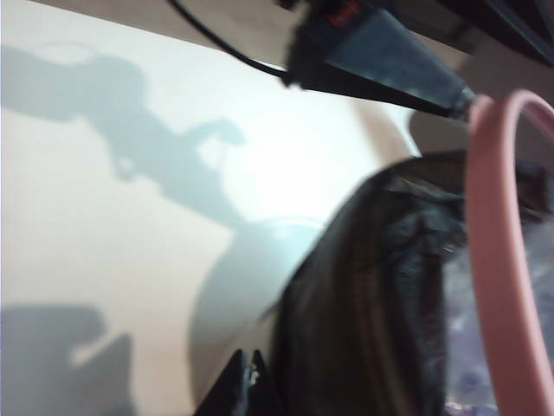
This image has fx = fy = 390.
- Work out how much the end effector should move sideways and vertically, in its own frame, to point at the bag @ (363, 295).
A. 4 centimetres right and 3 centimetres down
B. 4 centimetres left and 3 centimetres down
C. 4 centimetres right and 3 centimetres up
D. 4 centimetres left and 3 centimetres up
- A
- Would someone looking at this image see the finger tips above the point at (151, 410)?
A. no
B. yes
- B
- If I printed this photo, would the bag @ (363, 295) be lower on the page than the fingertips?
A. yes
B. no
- B
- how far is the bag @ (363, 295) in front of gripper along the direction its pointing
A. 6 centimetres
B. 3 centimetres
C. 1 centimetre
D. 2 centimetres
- A
